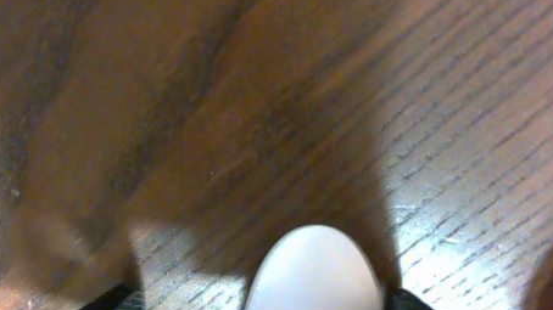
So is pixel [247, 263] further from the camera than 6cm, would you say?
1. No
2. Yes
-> 2
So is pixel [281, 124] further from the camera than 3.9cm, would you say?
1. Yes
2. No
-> 1
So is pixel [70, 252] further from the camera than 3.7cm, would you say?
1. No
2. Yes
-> 2
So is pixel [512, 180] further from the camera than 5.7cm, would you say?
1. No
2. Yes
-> 2
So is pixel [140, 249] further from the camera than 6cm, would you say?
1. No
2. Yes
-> 2
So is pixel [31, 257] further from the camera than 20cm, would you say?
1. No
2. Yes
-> 1
